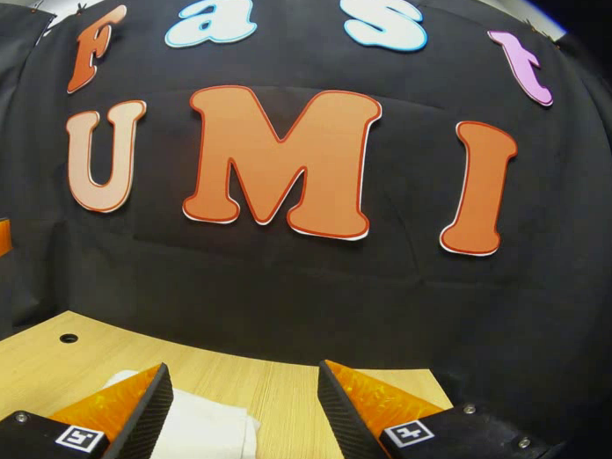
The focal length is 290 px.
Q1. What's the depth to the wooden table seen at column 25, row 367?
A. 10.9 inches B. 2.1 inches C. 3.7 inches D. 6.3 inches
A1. A

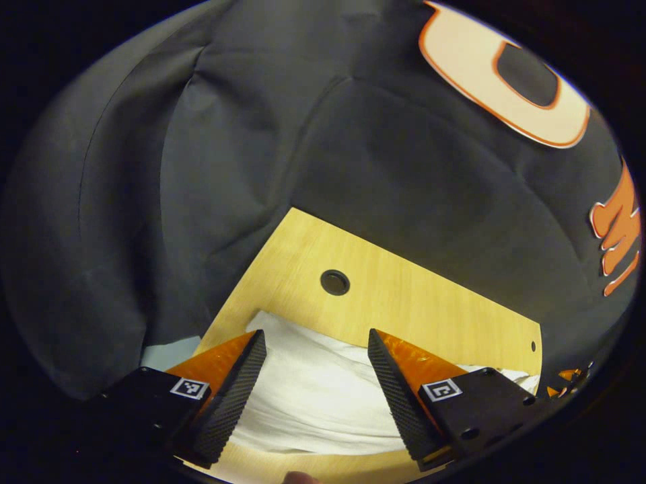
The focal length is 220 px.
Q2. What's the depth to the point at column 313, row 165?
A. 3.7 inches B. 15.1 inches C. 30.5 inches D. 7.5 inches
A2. B

